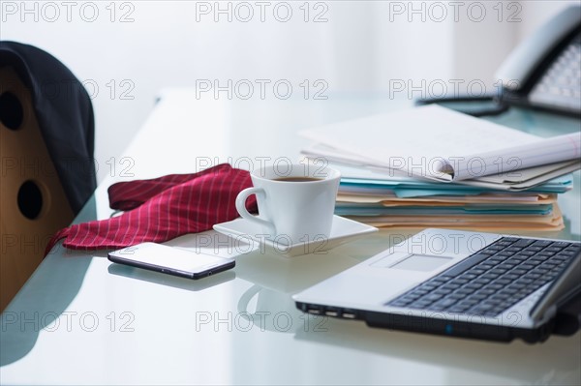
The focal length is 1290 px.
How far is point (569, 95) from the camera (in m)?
1.780
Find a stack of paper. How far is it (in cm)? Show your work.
Location: (441, 169)
Edge pixels: (303, 152), (570, 183)
Size in pixels = sqrt((570 - 303)^2 + (183 - 152)^2) = 269 px
Real size: about 28.0 cm
Depth = focal length * real size / size in pixels = 1290 * 28.0 / 269 = 134.3 cm
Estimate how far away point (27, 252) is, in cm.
149.1
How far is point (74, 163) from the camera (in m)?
1.576
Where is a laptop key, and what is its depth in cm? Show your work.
Location: (466, 264)
Edge pixels: (445, 275), (486, 254)
Size in pixels = sqrt((486 - 445)^2 + (275 - 254)^2) = 46 px
Real size: about 3.9 cm
Depth = focal length * real size / size in pixels = 1290 * 3.9 / 46 = 109.4 cm
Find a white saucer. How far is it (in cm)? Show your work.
Location: (297, 249)
Edge pixels: (214, 229), (375, 231)
Size in pixels = sqrt((375 - 214)^2 + (231 - 229)^2) = 161 px
Real size: about 15.4 cm
Depth = focal length * real size / size in pixels = 1290 * 15.4 / 161 = 123.4 cm
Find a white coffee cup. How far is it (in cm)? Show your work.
Location: (292, 201)
Edge pixels: (236, 204), (336, 197)
Size in pixels = sqrt((336 - 236)^2 + (204 - 197)^2) = 100 px
Real size: about 9.4 cm
Depth = focal length * real size / size in pixels = 1290 * 9.4 / 100 = 121.3 cm
